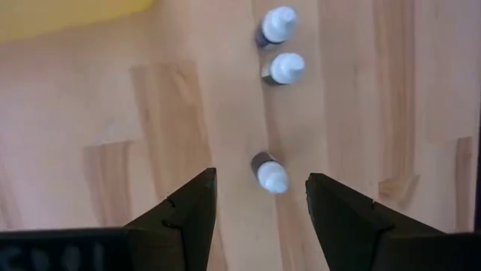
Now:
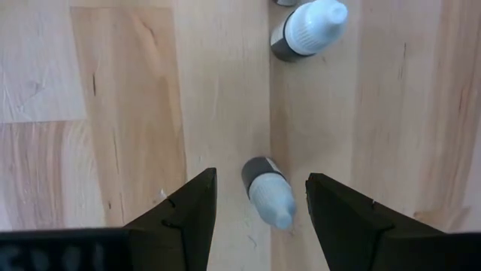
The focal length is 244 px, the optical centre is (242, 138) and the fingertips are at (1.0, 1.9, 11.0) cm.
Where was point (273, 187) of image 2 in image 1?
[272, 170]
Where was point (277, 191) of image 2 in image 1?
[276, 172]
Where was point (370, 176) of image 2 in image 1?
[341, 158]
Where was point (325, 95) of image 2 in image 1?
[302, 105]
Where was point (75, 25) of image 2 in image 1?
[134, 78]
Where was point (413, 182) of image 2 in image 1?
[374, 159]
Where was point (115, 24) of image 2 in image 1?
[159, 74]
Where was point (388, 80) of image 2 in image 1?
[346, 90]
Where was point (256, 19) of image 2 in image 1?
[251, 60]
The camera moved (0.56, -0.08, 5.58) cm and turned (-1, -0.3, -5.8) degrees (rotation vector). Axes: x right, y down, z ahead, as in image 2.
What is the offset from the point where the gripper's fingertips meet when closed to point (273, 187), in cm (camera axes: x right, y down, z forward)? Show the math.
In image 1: (272, 170)
Lens distortion: small
With the camera's turn undone = (272, 170) rotated by (1, 0.3, 5.8) degrees = (270, 169)
Shift in y = 169 − 187 = -18 px
Pixels from centre = 169 − 138 = 31 px
Depth = (focal length × move down − pixels from centre × move ahead) / shift = (244 × (-0.08) − 31 × 5.58) / (-18) = (-19.52 − 172.98) / (-18) = -192.5 / (-18) = 10.7 cm
Right of the camera = (x − centre x) × depth / focal length = (273 − 242) × 10.7 / 244 = 1.4 cm
Down from the camera = (y − centre y) × depth / focal length = (187 − 138) × 10.7 / 244 = 2.1 cm
Offset = (right, down, depth) − fingertips = (1.4, 2.1, 10.7) − (1.0, 1.9, 11.0) = (0.4, 0.2, -0.3) cm
Between the fingers? yes
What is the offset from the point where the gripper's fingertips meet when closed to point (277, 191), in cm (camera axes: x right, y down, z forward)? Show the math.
In image 1: (276, 172)
Lens distortion: small
With the camera's turn undone = (276, 172) rotated by (1, 0.3, 5.8) degrees = (274, 171)
Shift in y = 171 − 191 = -20 px
Pixels from centre = 171 − 138 = 33 px
Depth = (focal length × move down − pixels from centre × move ahead) / shift = (244 × (-0.08) − 33 × 5.58) / (-20) = (-19.52 − 184.14) / (-20) = -203.66 / (-20) = 10.2 cm
Right of the camera = (x − centre x) × depth / focal length = (277 − 242) × 10.2 / 244 = 1.5 cm
Down from the camera = (y − centre y) × depth / focal length = (191 − 138) × 10.2 / 244 = 2.2 cm
Offset = (right, down, depth) − fingertips = (1.5, 2.2, 10.2) − (1.0, 1.9, 11.0) = (0.5, 0.3, -0.8) cm
Between the fingers? yes
